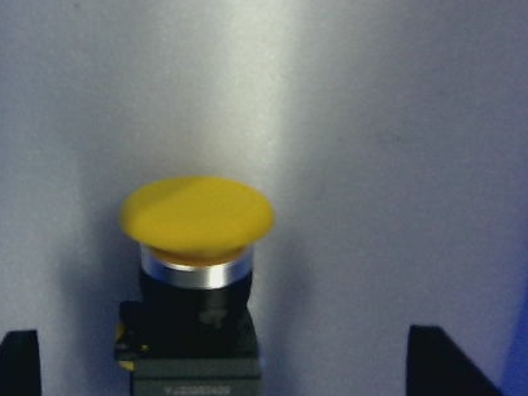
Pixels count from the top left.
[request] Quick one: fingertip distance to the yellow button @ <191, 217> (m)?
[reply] about 0.036 m
